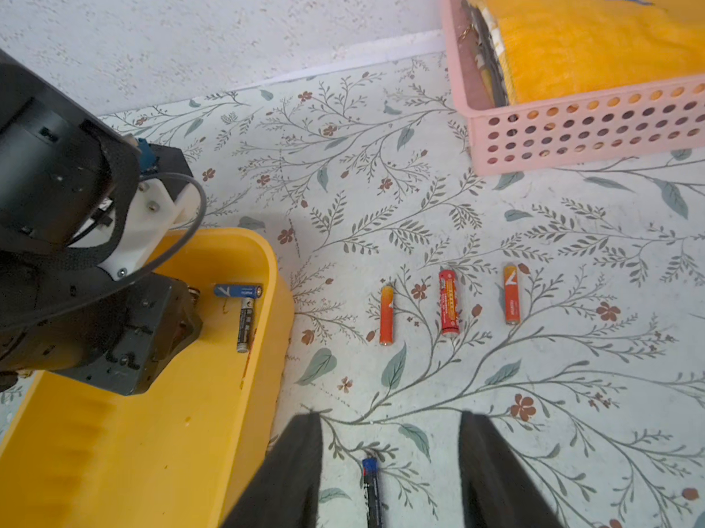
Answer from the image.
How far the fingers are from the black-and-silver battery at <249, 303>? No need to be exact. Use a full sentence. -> The distance from the fingertips to the black-and-silver battery at <249, 303> is 0.27 m.
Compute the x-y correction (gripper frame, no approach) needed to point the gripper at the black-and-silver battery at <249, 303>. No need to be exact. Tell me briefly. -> Move 0.12 m left and 0.12 m down.
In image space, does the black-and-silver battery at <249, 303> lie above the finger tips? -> Yes.
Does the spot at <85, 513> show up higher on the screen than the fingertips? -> No.
